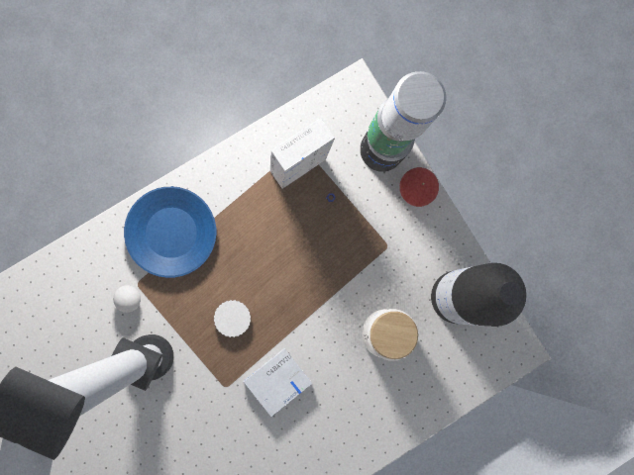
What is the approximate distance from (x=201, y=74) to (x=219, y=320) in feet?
3.659

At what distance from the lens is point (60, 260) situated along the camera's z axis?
1389 mm

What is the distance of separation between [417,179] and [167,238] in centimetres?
41.3

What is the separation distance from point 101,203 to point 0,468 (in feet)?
5.414

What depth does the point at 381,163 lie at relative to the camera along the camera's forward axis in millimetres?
1360

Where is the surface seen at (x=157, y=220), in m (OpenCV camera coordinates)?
(-0.259, -0.028, 1.400)

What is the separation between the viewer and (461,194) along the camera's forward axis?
234.1cm

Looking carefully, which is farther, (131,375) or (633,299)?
(633,299)

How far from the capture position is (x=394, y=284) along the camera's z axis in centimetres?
142.0

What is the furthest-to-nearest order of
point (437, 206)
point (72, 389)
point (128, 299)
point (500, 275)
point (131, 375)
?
point (437, 206) → point (128, 299) → point (500, 275) → point (131, 375) → point (72, 389)

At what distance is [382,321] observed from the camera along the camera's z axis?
131.6 centimetres

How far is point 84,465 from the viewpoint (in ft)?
4.477

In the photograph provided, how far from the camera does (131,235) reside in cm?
138.2

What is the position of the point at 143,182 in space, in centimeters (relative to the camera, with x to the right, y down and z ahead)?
(-46.0, -14.6, 229.0)

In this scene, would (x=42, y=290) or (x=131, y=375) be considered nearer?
(x=131, y=375)

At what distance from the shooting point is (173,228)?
55.12 inches

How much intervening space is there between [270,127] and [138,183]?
94.8 centimetres
